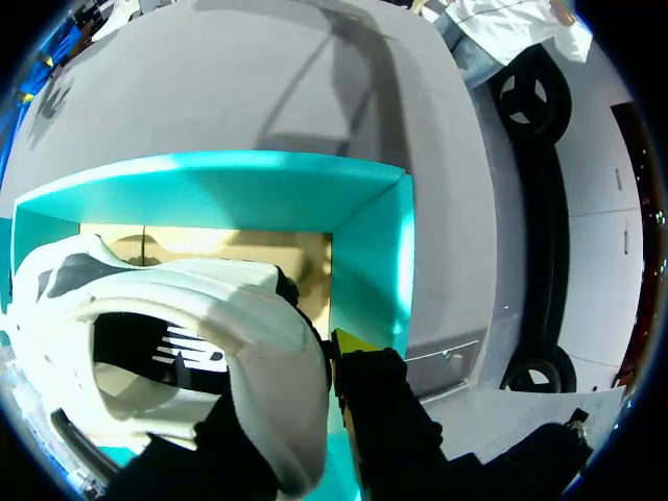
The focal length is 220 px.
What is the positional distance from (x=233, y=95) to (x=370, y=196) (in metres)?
0.240

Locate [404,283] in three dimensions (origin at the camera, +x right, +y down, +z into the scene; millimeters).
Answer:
(36, 15, 97)

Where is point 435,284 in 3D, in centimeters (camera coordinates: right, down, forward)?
(14.2, 4.5, 26.1)

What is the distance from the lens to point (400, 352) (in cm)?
9.6

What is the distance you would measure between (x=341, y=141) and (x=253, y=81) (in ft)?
0.490

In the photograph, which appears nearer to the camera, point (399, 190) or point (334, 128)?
point (399, 190)

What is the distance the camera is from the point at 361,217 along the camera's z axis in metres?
0.145

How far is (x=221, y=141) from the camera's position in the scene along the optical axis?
0.691ft

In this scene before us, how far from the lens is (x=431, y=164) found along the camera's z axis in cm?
26.3

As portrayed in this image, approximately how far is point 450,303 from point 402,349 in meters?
0.219

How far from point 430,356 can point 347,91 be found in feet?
1.256

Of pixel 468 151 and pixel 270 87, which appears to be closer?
pixel 270 87

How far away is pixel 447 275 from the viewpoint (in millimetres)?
265

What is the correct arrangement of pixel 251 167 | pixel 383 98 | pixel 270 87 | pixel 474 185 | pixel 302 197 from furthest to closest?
pixel 474 185 > pixel 383 98 > pixel 270 87 > pixel 302 197 > pixel 251 167

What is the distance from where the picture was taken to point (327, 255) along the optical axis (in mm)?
227

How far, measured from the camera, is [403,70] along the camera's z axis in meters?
0.264

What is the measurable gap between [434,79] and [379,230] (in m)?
0.380

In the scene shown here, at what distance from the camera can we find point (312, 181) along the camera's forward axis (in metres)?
0.098

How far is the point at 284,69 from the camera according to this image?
0.225 m

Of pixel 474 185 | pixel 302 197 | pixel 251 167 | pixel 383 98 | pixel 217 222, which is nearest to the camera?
pixel 251 167

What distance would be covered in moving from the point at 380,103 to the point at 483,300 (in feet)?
1.099

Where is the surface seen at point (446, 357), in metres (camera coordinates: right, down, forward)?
(0.179, 0.161, 0.266)
